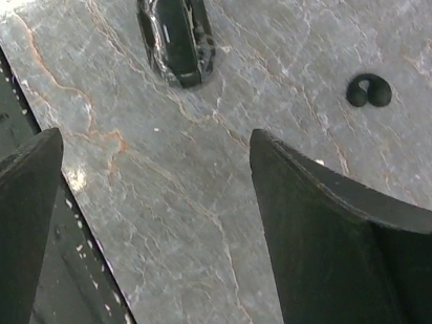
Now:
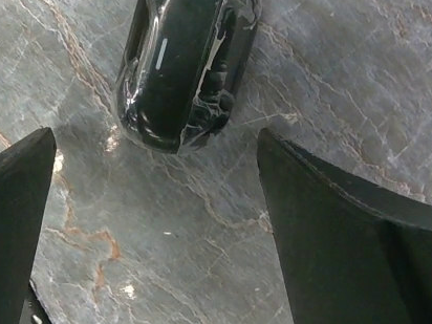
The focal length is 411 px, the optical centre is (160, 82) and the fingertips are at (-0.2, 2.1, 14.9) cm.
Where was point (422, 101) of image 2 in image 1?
[296, 36]
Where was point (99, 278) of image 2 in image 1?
[112, 167]
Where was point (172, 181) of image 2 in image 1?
[158, 94]
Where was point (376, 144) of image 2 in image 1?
[275, 63]
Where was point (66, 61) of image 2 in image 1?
[90, 19]
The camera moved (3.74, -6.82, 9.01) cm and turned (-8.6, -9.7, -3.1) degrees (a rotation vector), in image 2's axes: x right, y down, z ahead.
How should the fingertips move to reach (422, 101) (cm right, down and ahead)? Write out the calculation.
In image 1: (296, 36)
Lens distortion: small
Without the rotation = (296, 36) rotated by (8.6, 9.7, 3.1) degrees = (388, -24)
Disparity in y = -24 - 101 = -125 px
Pixels from centre = -24 - 82 = -106 px
Depth = (focal length × move down - pixels from centre × move ahead) / disparity = (411 × (-6.82) - (-106) × 9.01) / (-125) = (-2803.02 - (-955.06)) / (-125) = -1847.96 / (-125) = 14.8 cm
Right of the camera = (x - centre x) × depth / focal length = (422 - 160) × 14.8 / 411 = 9.4 cm
Down from the camera = (y - centre y) × depth / focal length = (101 - 82) × 14.8 / 411 = 0.7 cm
From the fingertips = (right, down, depth) - fingertips = (9.4, 0.7, 14.8) - (-0.2, 2.1, 14.9) = (9.6, -1.4, -0.1) cm
If I closed now, would that point be between the fingertips? no
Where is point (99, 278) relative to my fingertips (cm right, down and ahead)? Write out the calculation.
In image 1: (112, 167)
Lens distortion: small
Without the rotation = (112, 167) rotated by (8.6, 9.7, 3.1) degrees = (179, 103)
Disparity in y = 103 - 278 = -175 px
Pixels from centre = 103 - 82 = 21 px
Depth = (focal length × move down - pixels from centre × move ahead) / disparity = (411 × (-6.82) - 21 × 9.01) / (-175) = (-2803.02 - 189.21) / (-175) = -2992.23 / (-175) = 17.1 cm
Right of the camera = (x - centre x) × depth / focal length = (99 - 160) × 17.1 / 411 = -2.5 cm
Down from the camera = (y - centre y) × depth / focal length = (278 - 82) × 17.1 / 411 = 8.2 cm
From the fingertips = (right, down, depth) - fingertips = (-2.5, 8.2, 17.1) - (-0.2, 2.1, 14.9) = (-2.3, 6.1, 2.2) cm
If I closed now, would that point be between the fingertips? no
